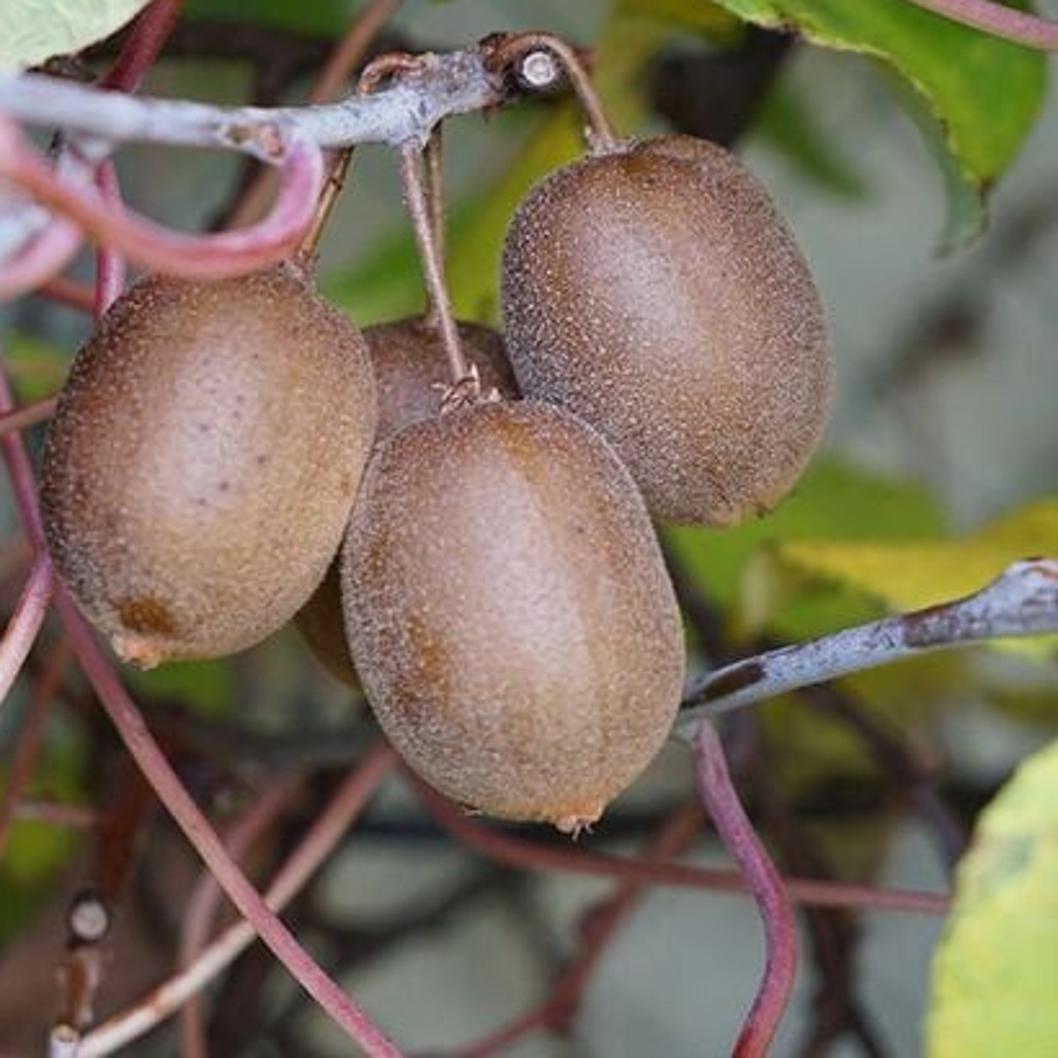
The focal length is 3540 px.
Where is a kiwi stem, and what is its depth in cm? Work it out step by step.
Position in the image: (432, 256)
Endpoints: (406, 145), (458, 383)
Apparent span = sqrt((458 - 406)^2 + (383 - 145)^2) = 244 px
Physical span ≈ 3.6 cm
Depth = focal length * physical span / apparent span = 3540 * 3.6 / 244 = 52.2 cm
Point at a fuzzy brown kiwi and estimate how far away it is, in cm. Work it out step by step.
Position in the image: (514, 610)
Endpoints: (458, 414), (571, 827)
Apparent span = sqrt((571 - 458)^2 + (827 - 414)^2) = 428 px
Physical span ≈ 6.1 cm
Depth = focal length * physical span / apparent span = 3540 * 6.1 / 428 = 50.5 cm
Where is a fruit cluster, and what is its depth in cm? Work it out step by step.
Position in the image: (455, 470)
Endpoints: (68, 579), (827, 370)
Apparent span = sqrt((827 - 68)^2 + (579 - 370)^2) = 787 px
Physical span ≈ 11.3 cm
Depth = focal length * physical span / apparent span = 3540 * 11.3 / 787 = 50.8 cm
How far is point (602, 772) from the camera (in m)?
0.508
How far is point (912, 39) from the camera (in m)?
0.616
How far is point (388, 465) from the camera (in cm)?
52.0
